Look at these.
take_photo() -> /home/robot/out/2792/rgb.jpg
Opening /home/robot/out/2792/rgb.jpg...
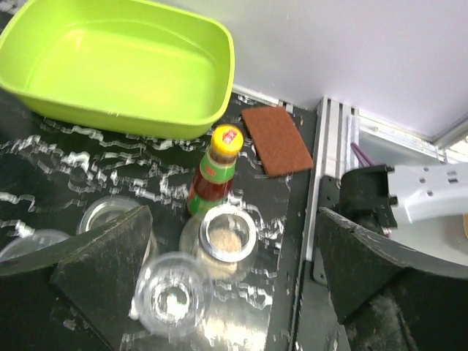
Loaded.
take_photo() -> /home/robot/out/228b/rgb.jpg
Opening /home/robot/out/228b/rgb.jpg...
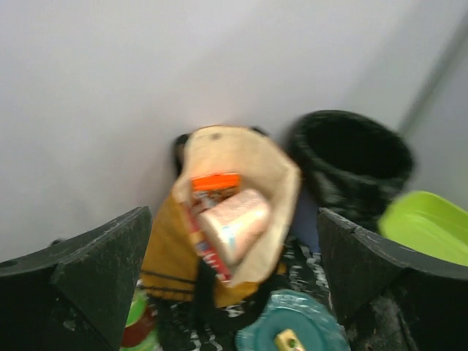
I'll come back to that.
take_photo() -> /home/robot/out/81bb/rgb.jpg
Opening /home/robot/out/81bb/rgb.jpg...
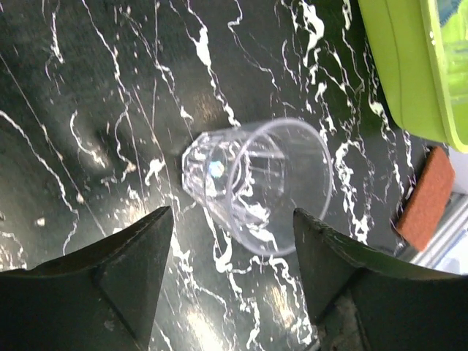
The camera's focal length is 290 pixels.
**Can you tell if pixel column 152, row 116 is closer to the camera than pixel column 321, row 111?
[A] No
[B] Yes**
[B]

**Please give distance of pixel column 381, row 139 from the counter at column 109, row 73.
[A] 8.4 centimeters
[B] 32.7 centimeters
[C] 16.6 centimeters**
[B]

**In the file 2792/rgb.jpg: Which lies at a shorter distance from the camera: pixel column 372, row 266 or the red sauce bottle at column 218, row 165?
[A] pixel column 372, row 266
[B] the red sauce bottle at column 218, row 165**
[A]

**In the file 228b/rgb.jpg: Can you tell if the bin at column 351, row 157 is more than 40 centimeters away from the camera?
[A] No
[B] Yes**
[B]

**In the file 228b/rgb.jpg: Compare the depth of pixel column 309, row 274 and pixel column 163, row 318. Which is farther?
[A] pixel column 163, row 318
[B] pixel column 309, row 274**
[B]

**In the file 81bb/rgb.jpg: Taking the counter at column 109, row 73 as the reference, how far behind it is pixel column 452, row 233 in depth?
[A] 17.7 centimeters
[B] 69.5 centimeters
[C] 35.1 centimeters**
[C]

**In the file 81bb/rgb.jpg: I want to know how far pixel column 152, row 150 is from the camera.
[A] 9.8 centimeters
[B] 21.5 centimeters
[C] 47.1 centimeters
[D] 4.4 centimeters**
[B]

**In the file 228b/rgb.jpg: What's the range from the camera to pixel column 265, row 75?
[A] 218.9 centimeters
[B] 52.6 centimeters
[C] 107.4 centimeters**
[B]

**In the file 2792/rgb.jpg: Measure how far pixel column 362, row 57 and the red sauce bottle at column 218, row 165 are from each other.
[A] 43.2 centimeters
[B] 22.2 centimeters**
[A]

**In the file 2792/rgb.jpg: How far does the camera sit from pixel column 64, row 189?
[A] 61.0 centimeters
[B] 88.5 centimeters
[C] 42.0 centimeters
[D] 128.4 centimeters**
[C]

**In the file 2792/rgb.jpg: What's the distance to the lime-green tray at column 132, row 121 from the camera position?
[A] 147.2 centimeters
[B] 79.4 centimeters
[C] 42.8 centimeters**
[C]

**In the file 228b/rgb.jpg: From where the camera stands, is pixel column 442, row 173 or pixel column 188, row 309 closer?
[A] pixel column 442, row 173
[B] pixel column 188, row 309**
[B]

